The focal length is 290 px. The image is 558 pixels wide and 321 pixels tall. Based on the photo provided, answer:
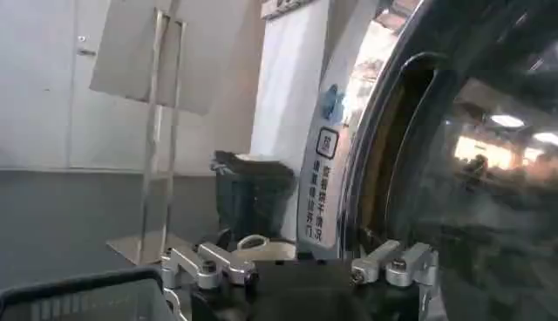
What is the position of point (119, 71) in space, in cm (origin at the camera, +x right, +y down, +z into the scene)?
(-59.8, -34.4, 104.7)

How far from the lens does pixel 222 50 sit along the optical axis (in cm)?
133.4

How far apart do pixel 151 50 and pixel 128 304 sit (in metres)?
0.90

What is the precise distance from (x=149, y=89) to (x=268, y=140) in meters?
0.88

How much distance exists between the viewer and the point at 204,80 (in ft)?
4.32

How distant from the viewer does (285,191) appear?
5.400 feet

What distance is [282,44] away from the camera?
1.84m

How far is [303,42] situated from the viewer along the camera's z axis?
5.429ft

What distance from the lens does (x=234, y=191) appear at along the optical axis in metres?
1.48

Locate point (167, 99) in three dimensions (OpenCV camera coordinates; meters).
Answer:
(-0.479, -0.280, 1.202)

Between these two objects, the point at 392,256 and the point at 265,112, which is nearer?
the point at 392,256

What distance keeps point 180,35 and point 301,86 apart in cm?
71.5

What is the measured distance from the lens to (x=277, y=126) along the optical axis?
1.82 meters

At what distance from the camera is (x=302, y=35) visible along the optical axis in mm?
1666

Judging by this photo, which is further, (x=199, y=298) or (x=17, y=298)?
(x=17, y=298)

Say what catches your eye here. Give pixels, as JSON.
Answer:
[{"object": "door", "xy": [471, 156]}]

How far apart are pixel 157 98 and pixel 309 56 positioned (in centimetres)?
85.9

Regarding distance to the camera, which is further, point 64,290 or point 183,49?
point 183,49
